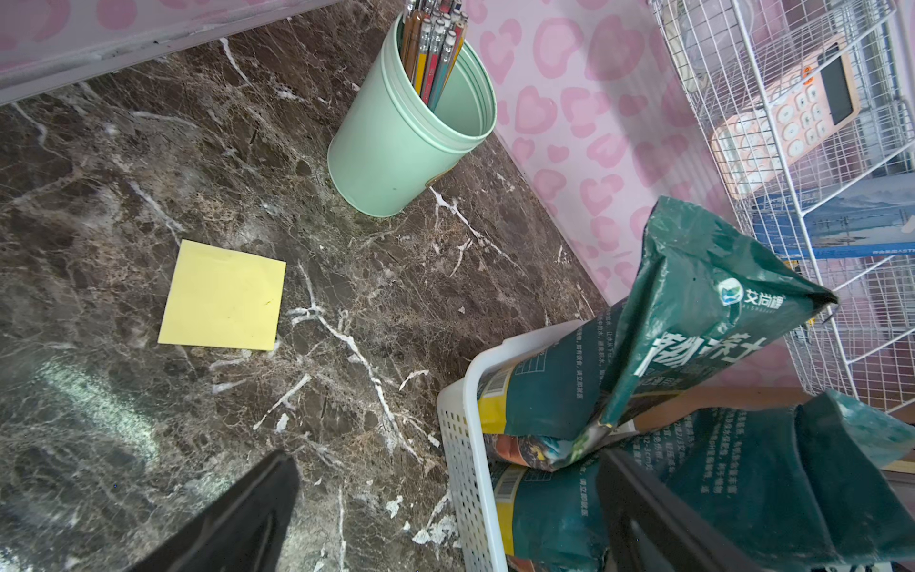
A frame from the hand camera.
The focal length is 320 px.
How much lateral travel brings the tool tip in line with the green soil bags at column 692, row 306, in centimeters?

14.3cm to the right

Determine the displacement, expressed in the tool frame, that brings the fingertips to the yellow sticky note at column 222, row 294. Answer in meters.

0.186m to the left, 0.039m down, 0.173m forward

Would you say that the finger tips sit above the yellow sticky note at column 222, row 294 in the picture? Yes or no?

no

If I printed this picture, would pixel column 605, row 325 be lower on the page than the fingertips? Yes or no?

no

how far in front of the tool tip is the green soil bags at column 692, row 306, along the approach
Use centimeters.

roughly 9.9cm

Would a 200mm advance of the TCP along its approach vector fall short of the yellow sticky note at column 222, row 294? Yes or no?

no

